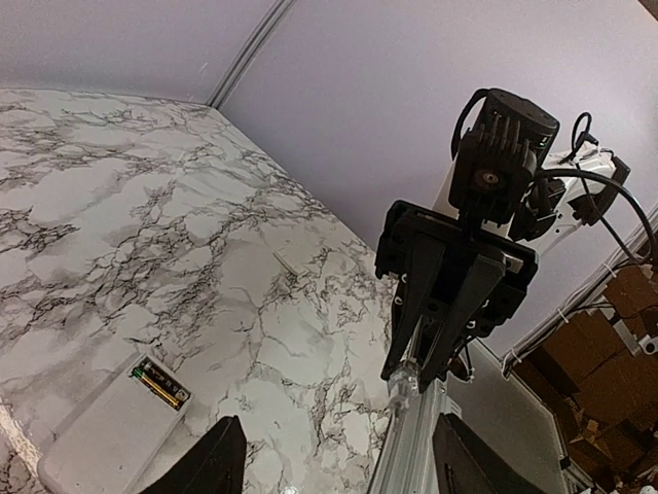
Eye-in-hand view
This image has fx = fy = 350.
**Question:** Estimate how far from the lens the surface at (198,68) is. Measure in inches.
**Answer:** ~27.7 inches

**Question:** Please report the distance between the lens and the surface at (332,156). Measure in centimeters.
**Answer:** ~80.0 centimeters

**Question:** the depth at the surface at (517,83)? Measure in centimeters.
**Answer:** ~62.9 centimeters

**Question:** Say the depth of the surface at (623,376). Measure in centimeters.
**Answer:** ~170.4 centimeters

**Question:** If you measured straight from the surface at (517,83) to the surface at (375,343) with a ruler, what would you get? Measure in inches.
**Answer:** ~24.5 inches

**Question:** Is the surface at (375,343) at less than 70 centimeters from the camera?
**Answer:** yep

